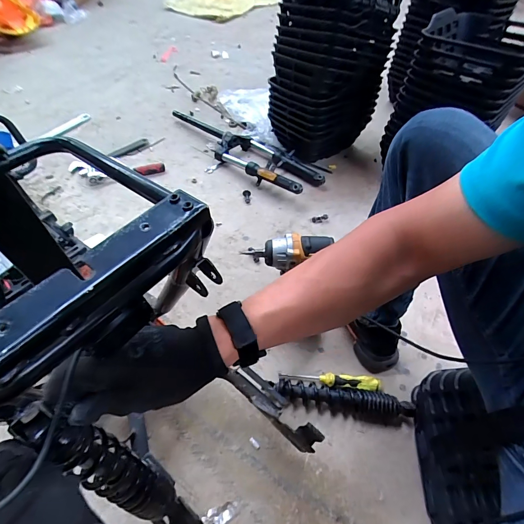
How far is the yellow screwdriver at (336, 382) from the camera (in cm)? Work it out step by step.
Edges: (279, 374), (381, 385)
True span across the line of sight ≈ 20.9 cm
Span in the image = √((381 − 279)² + (385 − 374)²) = 103 px
Focal length ≈ 320 px
Depth = focal length × true span / span in the image = 320 × 20.9 / 103 = 64.9 cm
